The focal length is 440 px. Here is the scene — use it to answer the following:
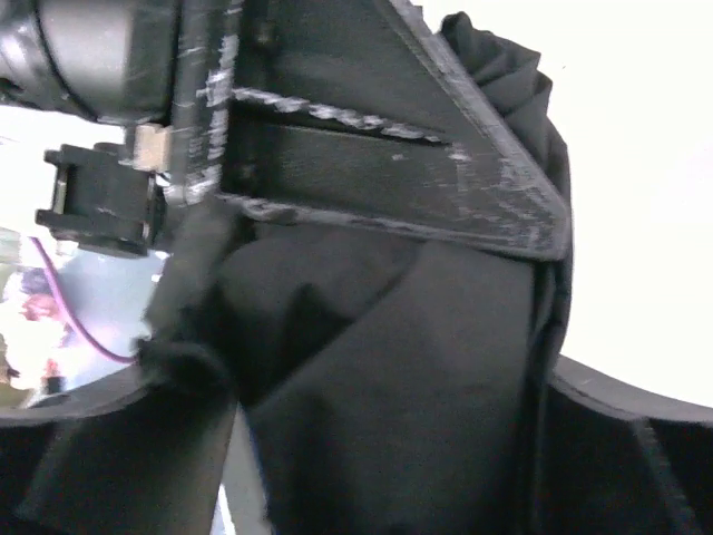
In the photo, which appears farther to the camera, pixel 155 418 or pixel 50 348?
pixel 50 348

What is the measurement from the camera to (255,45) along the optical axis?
90 mm

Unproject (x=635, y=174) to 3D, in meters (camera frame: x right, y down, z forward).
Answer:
(0.136, -0.048, 0.214)

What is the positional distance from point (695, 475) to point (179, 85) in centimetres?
10.1

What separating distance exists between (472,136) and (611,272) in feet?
0.523

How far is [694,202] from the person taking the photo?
0.197 metres

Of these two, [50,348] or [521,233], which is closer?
[521,233]

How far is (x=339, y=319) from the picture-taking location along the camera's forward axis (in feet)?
0.313

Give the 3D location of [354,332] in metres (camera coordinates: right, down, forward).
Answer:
(-0.001, 0.013, 0.094)

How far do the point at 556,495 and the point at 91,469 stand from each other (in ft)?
0.264

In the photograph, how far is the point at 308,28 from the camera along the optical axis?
93mm

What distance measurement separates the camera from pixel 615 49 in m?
0.227

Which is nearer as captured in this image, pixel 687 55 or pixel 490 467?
pixel 490 467

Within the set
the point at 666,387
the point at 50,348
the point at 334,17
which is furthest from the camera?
the point at 50,348

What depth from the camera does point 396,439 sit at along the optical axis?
92 mm

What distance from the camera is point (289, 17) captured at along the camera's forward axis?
0.305 ft

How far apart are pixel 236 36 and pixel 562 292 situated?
0.092m

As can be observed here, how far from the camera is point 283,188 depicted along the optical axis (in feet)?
0.306

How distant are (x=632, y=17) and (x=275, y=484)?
0.272 meters

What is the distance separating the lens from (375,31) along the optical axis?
0.094 m

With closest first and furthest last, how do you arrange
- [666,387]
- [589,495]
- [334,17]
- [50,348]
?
1. [589,495]
2. [334,17]
3. [666,387]
4. [50,348]

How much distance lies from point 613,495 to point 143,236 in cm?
38.3

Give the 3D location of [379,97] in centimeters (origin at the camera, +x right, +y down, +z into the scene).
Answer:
(0.4, -3.7, 9.4)
